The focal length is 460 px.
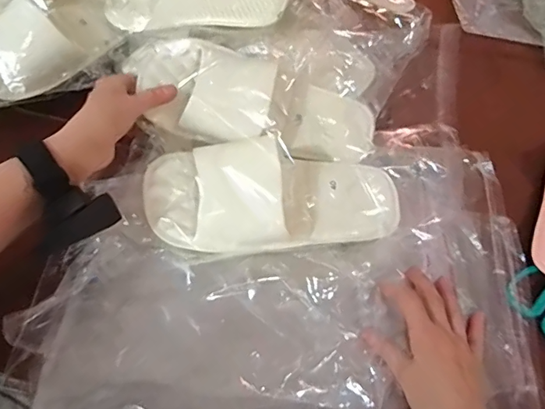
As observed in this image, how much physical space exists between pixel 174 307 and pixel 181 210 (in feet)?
0.337

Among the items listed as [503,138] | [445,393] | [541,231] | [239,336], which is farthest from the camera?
[503,138]

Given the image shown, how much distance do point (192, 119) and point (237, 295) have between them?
0.195m

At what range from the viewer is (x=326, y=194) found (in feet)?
1.635

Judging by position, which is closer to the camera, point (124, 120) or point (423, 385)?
point (423, 385)

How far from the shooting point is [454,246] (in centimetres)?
49.1

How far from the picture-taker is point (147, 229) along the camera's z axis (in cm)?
46.7

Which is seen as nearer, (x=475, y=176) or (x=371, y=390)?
(x=371, y=390)

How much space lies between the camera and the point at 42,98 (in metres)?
0.564

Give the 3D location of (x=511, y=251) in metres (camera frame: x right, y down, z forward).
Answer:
(0.256, 0.050, 0.488)

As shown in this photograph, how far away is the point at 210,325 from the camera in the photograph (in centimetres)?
40.8

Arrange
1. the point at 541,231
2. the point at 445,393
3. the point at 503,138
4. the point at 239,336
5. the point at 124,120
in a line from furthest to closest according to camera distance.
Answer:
the point at 503,138 → the point at 541,231 → the point at 124,120 → the point at 239,336 → the point at 445,393

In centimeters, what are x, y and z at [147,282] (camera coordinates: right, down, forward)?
(-12.0, 7.5, 43.9)

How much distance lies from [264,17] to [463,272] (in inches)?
14.09

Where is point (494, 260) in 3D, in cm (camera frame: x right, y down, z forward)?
(23.1, 5.9, 47.5)

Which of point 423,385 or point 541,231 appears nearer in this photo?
point 423,385

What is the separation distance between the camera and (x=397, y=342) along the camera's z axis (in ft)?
1.296

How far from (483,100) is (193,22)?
1.439 feet

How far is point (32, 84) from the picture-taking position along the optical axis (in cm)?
55.5

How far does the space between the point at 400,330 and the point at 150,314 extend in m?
0.227

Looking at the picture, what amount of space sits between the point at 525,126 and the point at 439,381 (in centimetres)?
45.6

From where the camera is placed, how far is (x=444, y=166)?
0.542 meters

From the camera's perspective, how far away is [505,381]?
407 millimetres
